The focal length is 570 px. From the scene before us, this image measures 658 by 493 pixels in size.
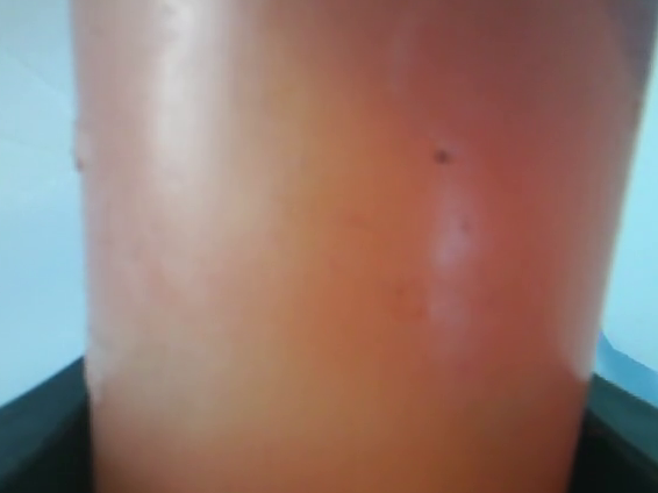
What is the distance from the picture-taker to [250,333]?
6.5cm

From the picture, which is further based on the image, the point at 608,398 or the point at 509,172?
the point at 608,398

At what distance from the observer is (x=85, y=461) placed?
0.266 ft

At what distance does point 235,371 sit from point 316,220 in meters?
0.020

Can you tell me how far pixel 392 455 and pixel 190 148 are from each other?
4.2 cm

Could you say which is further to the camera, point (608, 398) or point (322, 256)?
point (608, 398)

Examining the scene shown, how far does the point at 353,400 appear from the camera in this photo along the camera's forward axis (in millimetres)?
66

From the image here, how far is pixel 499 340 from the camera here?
0.068 m

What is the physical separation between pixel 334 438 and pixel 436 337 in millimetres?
17

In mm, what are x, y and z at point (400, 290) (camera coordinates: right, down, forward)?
(8, 5, 63)

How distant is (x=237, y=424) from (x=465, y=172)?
0.128 ft

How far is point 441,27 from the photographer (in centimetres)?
5.7

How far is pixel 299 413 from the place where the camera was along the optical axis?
0.219ft

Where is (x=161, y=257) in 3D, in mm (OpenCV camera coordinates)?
(-19, 1, 66)

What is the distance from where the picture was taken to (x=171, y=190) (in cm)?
6.3

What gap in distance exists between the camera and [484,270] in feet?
0.212

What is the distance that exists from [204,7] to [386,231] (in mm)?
30

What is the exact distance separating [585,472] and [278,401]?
46mm

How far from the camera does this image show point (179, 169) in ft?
0.203

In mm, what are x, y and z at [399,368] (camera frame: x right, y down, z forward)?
(8, 14, 66)
